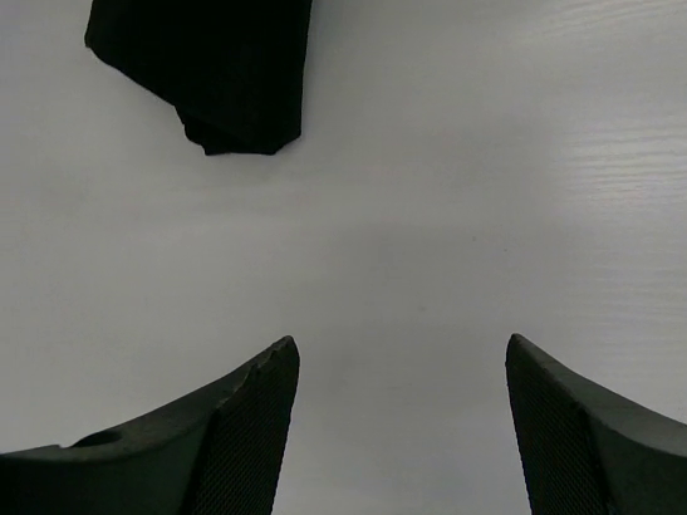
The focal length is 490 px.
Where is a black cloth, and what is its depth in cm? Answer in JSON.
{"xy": [219, 53], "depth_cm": 22.4}
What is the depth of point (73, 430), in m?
0.311
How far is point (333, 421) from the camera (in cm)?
26.6
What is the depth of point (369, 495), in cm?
27.0
